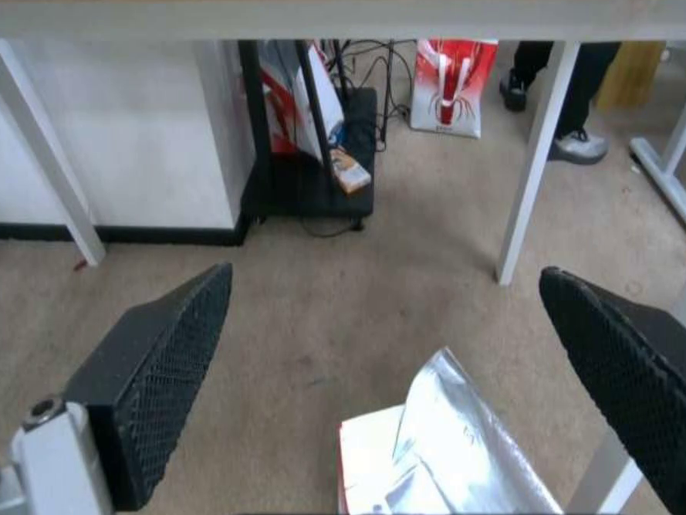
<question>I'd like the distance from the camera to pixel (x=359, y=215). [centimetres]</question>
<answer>Around 113.5 cm.</answer>
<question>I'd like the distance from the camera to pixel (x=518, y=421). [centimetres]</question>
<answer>Around 79.6 cm.</answer>
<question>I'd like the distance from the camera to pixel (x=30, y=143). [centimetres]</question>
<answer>Around 91.2 cm.</answer>
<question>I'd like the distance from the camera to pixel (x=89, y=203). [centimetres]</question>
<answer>Around 111.4 cm.</answer>
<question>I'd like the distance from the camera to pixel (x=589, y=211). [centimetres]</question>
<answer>Around 121.6 cm.</answer>
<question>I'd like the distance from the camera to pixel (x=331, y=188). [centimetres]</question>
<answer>Around 119.0 cm.</answer>
